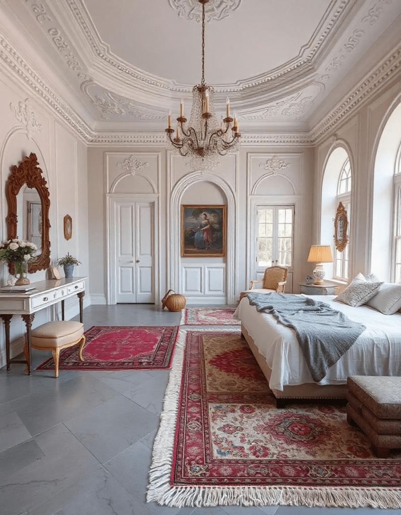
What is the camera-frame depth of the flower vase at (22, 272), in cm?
372.7
